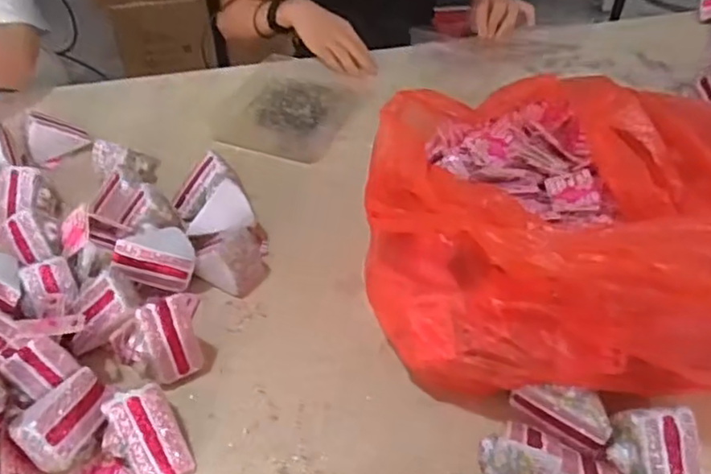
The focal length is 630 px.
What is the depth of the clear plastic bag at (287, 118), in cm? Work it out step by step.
Endpoints: (214, 138), (362, 96)
Physical size ≈ 24.4 cm
Size in the image = √((362 − 214)² + (138 − 96)²) = 154 px
Depth = focal length × physical size / size in the image = 630 × 24.4 / 154 = 99.8 cm
